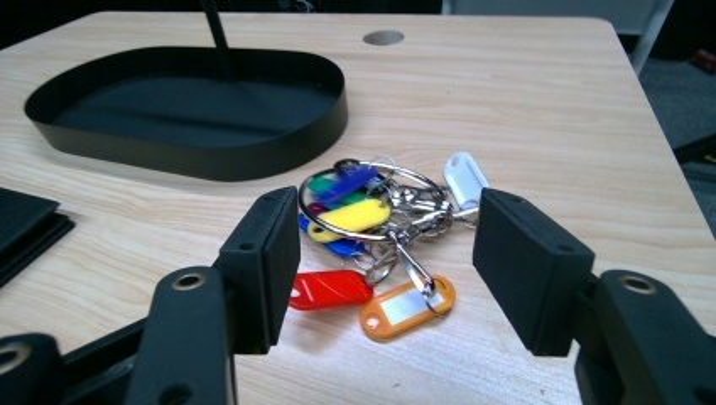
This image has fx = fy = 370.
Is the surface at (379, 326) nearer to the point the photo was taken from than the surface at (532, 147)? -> yep
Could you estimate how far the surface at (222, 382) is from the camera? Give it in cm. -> 4.7 cm
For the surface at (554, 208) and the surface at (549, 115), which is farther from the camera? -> the surface at (549, 115)
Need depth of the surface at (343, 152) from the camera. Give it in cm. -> 27.6 cm
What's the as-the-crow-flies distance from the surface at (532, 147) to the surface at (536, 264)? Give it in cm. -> 21.2 cm
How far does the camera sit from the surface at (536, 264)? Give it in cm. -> 7.7 cm
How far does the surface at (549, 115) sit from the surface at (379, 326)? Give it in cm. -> 22.6 cm
